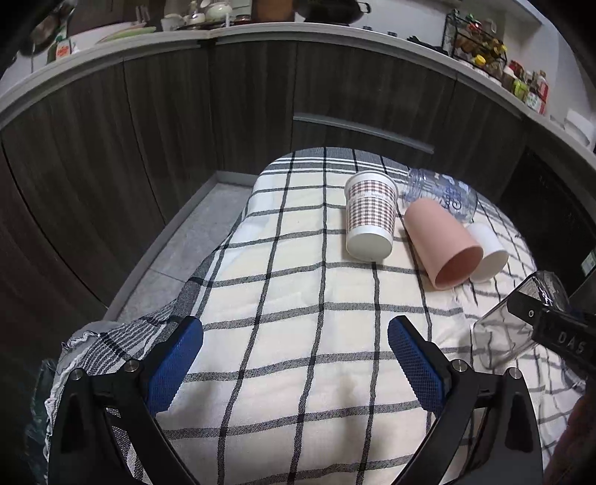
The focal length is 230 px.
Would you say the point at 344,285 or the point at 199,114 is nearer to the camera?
the point at 344,285

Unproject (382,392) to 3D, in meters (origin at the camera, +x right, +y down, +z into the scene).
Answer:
(0.074, 0.119, 0.160)

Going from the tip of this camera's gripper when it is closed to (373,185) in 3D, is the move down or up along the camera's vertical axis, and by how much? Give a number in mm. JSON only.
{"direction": "up", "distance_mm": 113}

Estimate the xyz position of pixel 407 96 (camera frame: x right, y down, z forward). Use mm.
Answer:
(407, -571, 619)

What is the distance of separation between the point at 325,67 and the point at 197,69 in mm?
495

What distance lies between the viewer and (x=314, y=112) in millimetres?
772

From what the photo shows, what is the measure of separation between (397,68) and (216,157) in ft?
2.972

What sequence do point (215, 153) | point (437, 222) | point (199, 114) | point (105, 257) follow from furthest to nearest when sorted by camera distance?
point (215, 153) > point (199, 114) > point (105, 257) > point (437, 222)

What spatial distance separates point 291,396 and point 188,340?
0.359ft

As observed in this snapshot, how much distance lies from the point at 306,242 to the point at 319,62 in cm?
75.6

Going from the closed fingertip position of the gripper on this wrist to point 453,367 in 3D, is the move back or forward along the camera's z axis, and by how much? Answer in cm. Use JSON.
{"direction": "back", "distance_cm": 6.8}

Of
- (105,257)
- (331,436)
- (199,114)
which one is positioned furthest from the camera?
(199,114)

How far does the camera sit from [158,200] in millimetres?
722

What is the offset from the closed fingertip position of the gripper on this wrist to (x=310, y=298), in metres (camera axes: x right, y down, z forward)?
(0.015, 0.009, 0.089)

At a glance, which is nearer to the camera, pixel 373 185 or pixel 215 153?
pixel 373 185

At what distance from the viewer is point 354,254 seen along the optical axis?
24.8 cm

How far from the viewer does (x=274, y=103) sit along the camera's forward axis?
2.537 ft

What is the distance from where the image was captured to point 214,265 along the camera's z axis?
9.28 inches

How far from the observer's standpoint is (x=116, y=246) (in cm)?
56.1

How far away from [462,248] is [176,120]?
2.983ft

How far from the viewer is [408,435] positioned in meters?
0.131

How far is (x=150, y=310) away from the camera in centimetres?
67.0

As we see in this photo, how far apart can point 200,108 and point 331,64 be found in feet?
1.812

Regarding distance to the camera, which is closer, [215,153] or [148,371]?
[148,371]

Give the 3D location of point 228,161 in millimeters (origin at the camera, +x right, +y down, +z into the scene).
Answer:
(-328, -452, 1030)

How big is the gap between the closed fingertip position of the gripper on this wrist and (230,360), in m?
0.085

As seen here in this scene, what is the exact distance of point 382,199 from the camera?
0.782 ft
